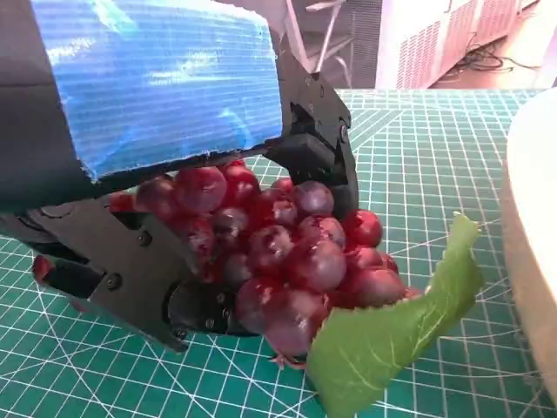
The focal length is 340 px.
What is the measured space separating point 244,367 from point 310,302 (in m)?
0.048

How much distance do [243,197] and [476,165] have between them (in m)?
0.166

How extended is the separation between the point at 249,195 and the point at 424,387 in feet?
0.299

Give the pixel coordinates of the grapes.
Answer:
[297,257]

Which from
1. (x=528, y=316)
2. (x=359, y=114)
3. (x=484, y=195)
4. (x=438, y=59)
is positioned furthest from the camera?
(x=438, y=59)

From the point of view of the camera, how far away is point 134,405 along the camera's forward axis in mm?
123

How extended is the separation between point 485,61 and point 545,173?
10.355ft

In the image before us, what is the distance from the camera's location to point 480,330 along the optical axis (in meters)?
0.131

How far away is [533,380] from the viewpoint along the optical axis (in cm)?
11.6

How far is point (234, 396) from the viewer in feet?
0.398

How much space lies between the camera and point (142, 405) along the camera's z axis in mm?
123

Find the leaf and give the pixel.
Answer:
(392,335)

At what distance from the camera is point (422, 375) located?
0.120 metres

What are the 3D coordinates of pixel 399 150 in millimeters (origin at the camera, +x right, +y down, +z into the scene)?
(84, -42, 236)

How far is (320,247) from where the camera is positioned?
0.355 feet

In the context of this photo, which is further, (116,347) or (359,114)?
(359,114)

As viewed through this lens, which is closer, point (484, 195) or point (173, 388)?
point (173, 388)

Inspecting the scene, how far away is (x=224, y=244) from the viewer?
121mm

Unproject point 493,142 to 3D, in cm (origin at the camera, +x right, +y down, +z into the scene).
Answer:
(14.9, -4.7, 23.3)
